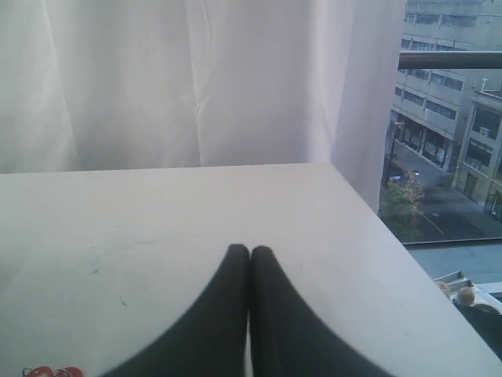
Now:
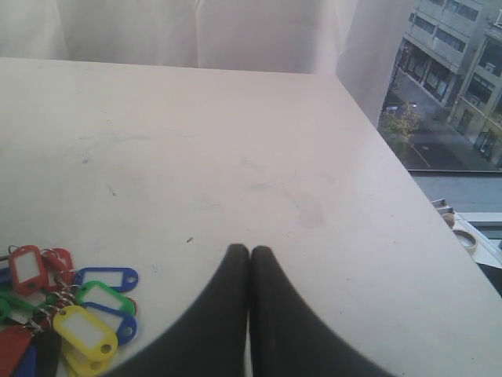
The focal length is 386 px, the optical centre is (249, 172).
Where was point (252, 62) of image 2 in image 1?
[251, 154]
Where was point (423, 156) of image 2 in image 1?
[435, 224]
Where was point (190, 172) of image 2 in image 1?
[196, 273]
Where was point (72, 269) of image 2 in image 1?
out of view
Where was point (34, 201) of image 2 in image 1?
[47, 318]
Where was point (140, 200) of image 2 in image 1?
[149, 308]
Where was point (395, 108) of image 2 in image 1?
[398, 178]
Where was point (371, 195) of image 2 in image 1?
[376, 282]
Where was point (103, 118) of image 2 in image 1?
[113, 224]
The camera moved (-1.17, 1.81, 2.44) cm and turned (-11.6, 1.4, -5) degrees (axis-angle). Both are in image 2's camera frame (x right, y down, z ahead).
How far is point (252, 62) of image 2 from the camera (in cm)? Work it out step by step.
Same point in image 1: (251, 154)
Lens distortion: small
Without the rotation = (251, 154) rotated by (11.6, -1.4, 5) degrees = (247, 74)
Disparity in y = 74 − 62 = 12 px
Pixels from centre = 74 − 172 = -98 px
Depth = (focal length × move down − pixels from centre × move ahead) ÷ disparity = (386 × 1.81 − (-98) × 2.44) ÷ 12 = (698.66 − (-239.12)) ÷ 12 = 937.78 ÷ 12 = 78.1 cm
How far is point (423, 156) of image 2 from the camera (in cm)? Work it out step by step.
Same point in image 1: (435, 224)
Lens distortion: small
Without the rotation = (435, 224) rotated by (11.6, -1.4, 5) degrees = (420, 161)
Disparity in y = 161 − 156 = 5 px, too small to triangulate
Estimated depth ≈ 192.6 cm
